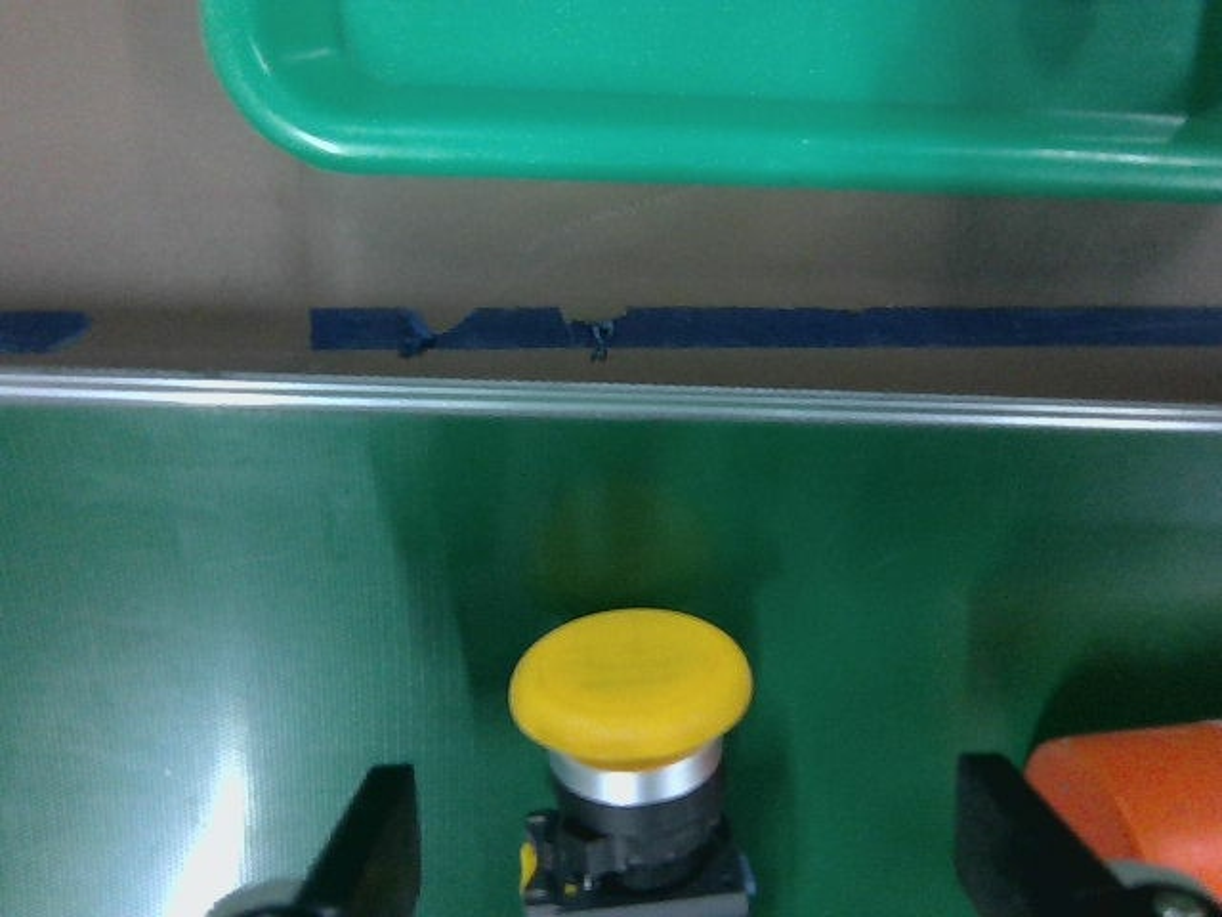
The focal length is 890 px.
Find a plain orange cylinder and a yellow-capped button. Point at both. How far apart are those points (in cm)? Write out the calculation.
Plain orange cylinder: at (1138, 793), depth ≈ 14.7 cm
Yellow-capped button: at (625, 688), depth ≈ 14.1 cm
Offset in the image plane ≈ 8.8 cm
Depth offset = 14.7 - 14.1 = 0.6 cm
Distance = √(offset in the image plane² + depth offset²) = √(8.8² + 0.6²) = 8.8 cm
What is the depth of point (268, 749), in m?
0.160
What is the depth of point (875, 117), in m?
0.196
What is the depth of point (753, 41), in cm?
20.0
